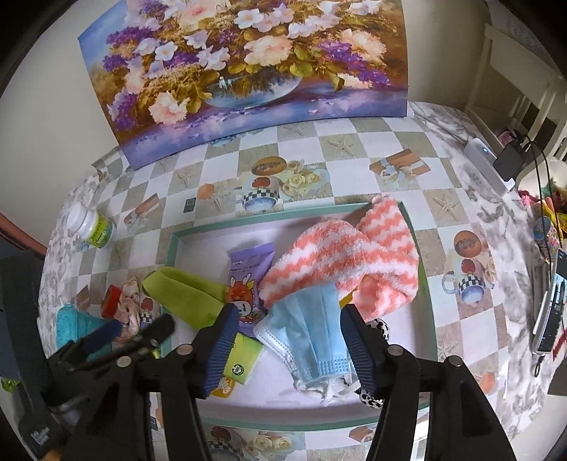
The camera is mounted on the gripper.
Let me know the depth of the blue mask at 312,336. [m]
0.151 metres
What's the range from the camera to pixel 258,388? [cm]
20.2 centimetres
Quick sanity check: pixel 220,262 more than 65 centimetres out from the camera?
no
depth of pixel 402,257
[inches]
6.2 inches
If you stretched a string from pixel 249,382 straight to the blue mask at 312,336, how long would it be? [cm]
11.6 centimetres
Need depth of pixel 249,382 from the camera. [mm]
206 millimetres
